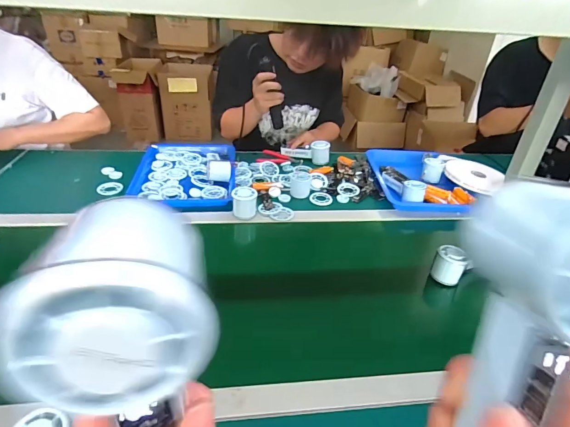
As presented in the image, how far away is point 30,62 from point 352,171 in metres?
0.966

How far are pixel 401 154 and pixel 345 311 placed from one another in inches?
28.28

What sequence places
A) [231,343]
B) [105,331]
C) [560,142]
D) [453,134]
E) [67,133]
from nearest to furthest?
[105,331] < [231,343] < [560,142] < [67,133] < [453,134]

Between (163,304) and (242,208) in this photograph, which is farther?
(242,208)

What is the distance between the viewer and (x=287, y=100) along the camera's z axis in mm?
1211

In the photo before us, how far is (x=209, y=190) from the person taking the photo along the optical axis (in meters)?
0.899

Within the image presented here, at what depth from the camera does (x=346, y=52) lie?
3.177ft

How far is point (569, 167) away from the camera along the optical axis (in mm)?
982

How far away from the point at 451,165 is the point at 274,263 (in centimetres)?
61.4

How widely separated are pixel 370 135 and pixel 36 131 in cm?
229.9

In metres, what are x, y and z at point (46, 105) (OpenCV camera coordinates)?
(-0.715, -0.325, 1.101)

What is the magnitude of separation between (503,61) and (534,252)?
1.328 m

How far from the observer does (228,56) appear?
116.5cm

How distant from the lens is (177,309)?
110mm

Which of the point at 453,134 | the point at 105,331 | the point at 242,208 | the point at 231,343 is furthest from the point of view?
the point at 453,134

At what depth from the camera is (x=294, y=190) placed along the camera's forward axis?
0.925 m

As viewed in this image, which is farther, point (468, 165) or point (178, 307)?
point (468, 165)

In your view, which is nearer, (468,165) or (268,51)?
(468,165)

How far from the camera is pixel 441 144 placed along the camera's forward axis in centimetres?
245.8

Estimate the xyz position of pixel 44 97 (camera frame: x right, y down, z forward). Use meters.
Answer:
(-0.715, -0.345, 1.092)

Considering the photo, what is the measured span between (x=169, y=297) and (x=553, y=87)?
89.5 cm

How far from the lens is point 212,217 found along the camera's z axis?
2.745ft

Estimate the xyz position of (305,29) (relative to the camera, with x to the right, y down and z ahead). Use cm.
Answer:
(5.6, -48.8, 95.3)
